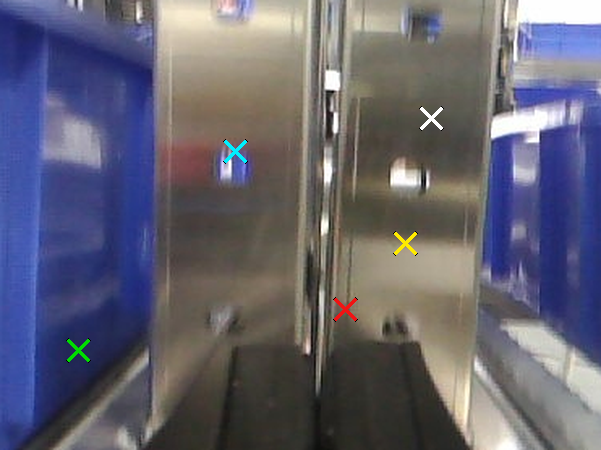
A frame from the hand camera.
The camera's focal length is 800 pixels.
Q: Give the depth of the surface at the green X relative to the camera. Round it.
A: The camera is 0.30m from the surface at the green X.
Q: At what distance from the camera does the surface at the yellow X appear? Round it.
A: It's roughly 0.26m from the lens.
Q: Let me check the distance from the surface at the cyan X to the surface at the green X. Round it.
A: Looks like 0.11m.
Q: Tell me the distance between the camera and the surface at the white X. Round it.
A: Around 0.25m.
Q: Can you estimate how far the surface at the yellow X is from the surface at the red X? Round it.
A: Estimated: 0.03m.
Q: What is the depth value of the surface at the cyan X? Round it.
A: The surface at the cyan X sits about 0.25m away.
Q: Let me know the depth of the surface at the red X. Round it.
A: Estimated at 0.27m.
